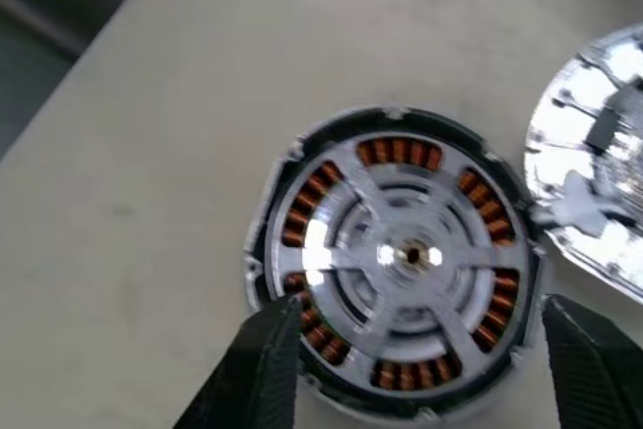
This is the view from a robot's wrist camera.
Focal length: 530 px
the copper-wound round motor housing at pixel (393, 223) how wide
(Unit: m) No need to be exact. 0.07 meters
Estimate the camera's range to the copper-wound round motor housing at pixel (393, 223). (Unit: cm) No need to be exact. 14 centimeters
